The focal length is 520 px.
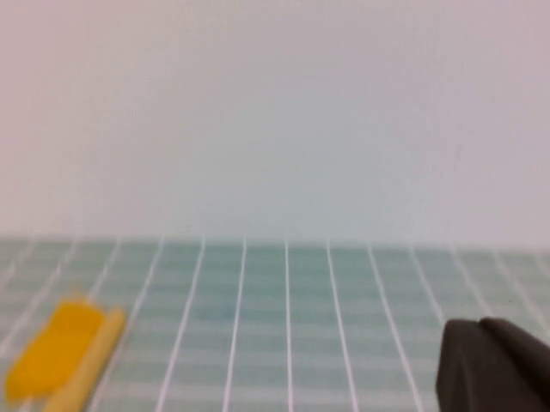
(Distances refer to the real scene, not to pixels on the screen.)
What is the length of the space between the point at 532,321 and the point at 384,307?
0.447 feet

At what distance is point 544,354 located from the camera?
3.82 inches

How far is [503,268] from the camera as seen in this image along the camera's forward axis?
1.897ft

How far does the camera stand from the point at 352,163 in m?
0.569

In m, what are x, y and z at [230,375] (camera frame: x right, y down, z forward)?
(-0.034, 0.126, 0.415)

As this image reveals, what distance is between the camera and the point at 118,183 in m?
0.586

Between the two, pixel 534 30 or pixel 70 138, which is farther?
pixel 70 138

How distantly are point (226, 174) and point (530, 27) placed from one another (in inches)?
13.23

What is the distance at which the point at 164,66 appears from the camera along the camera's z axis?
1.727 feet

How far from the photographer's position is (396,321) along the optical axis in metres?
0.485

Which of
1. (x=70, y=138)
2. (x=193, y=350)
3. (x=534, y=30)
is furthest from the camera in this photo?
(x=70, y=138)

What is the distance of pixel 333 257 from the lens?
0.587 meters

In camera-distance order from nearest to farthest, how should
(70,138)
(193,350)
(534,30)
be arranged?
(193,350), (534,30), (70,138)

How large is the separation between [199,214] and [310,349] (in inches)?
8.92

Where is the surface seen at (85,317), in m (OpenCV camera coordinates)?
(-0.164, 0.088, 0.460)

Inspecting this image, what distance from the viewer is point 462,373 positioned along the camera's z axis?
0.098m

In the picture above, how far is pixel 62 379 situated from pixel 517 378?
1.210ft

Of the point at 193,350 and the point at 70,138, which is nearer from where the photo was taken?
the point at 193,350

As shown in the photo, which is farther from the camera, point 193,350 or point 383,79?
point 383,79

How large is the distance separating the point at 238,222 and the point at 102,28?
24.6 cm

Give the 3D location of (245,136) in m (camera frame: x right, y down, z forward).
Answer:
(-0.030, -0.087, 0.557)

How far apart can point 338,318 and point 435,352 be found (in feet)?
0.293

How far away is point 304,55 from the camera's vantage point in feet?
1.699
